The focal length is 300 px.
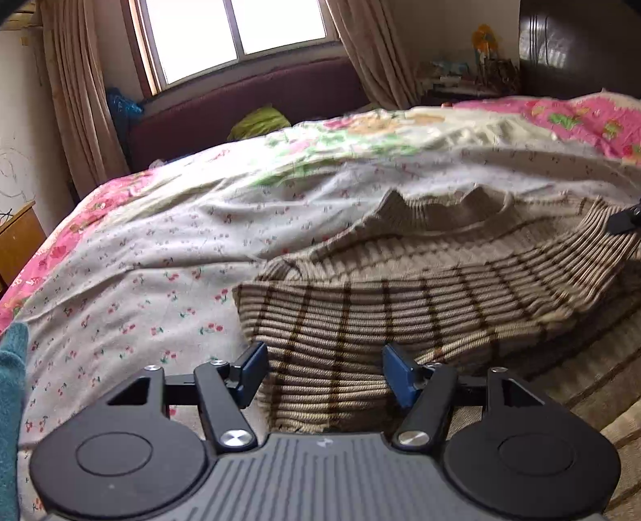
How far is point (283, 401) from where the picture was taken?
14.5 centimetres

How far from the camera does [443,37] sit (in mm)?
1530

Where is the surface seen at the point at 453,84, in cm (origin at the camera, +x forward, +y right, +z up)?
(140.4, 75.5, 102.4)

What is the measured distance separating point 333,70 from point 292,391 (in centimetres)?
204.6

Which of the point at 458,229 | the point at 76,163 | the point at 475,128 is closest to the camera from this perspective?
the point at 458,229

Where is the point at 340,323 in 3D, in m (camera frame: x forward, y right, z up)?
(0.177, 0.012, -0.037)

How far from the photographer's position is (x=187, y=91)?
1.748 meters

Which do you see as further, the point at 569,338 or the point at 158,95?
the point at 158,95

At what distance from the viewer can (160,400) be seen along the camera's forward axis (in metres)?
0.068

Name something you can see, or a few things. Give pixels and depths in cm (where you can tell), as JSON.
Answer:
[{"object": "maroon headboard", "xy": [248, 98], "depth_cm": 173.0}, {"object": "cherry-print bedsheet", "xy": [150, 272], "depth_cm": 28.4}, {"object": "teal garment", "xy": [9, 401]}]

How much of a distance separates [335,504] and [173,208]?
1.696 ft

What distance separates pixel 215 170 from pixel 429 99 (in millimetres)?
1404

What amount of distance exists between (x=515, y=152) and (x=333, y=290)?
15.79 inches

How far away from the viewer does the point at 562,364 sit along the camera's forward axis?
122 mm

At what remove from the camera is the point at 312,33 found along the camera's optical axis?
1.786m

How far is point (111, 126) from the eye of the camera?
158.6cm

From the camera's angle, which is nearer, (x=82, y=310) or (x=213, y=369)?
(x=213, y=369)

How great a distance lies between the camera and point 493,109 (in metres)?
0.758
